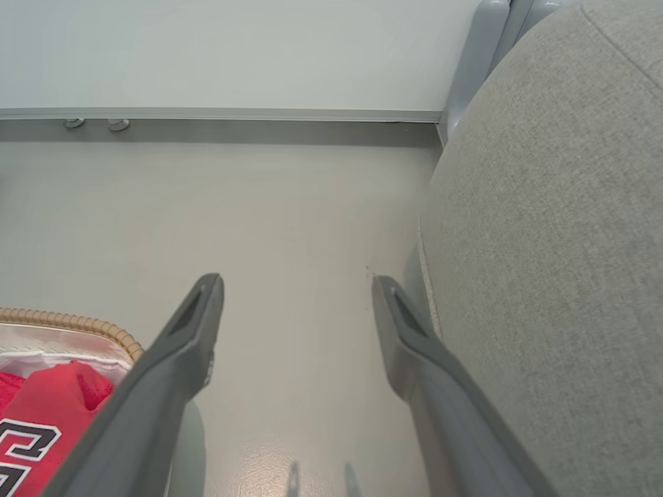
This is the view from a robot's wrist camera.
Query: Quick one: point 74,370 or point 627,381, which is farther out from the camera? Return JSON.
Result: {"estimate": "point 74,370"}
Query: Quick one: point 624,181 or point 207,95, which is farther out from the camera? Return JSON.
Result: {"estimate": "point 207,95"}
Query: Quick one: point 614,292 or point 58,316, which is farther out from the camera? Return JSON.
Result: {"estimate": "point 58,316"}
